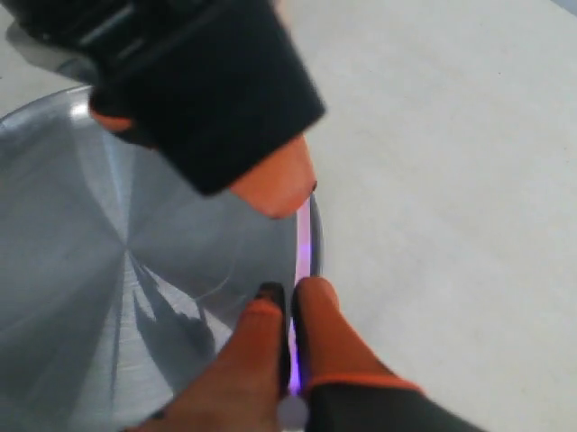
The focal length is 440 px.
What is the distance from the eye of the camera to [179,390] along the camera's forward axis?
0.849 feet

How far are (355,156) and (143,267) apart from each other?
178 millimetres

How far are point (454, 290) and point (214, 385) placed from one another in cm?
27.0

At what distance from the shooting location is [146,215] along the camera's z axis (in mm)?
303

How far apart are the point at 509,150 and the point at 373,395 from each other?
0.348 metres

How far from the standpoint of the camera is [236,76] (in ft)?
0.282

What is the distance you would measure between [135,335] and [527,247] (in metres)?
0.276

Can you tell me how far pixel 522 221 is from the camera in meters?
0.336

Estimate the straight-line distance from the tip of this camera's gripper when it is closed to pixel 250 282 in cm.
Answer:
17.3

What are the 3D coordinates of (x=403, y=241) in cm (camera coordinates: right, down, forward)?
(8.4, 3.2, 32.1)

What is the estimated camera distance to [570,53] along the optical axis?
16.61 inches

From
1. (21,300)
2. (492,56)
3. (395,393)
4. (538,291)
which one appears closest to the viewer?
(395,393)

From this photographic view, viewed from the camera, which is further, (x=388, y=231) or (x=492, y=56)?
(x=492, y=56)

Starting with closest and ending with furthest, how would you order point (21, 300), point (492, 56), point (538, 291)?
point (21, 300) < point (538, 291) < point (492, 56)

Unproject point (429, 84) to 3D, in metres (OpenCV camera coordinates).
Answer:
(0.124, -0.099, 0.391)

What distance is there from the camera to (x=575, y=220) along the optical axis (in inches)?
13.40

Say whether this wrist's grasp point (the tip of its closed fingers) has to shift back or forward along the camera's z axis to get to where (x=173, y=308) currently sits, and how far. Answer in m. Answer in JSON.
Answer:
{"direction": "forward", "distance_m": 0.158}

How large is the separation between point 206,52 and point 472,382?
0.914ft

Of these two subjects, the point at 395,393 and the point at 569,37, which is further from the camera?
the point at 569,37

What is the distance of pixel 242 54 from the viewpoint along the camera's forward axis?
8.4 centimetres

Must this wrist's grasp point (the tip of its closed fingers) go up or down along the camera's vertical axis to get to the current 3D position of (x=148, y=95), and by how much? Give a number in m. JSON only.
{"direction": "up", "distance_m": 0.052}

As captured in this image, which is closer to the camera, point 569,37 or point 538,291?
point 538,291

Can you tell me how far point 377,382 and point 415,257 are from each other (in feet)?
0.841

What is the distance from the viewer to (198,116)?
8.8cm

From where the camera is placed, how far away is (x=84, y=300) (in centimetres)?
27.6

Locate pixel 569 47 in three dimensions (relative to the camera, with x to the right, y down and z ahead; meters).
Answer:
(0.268, -0.143, 0.425)

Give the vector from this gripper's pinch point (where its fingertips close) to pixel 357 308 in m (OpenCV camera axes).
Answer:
(0.045, 0.041, 0.177)
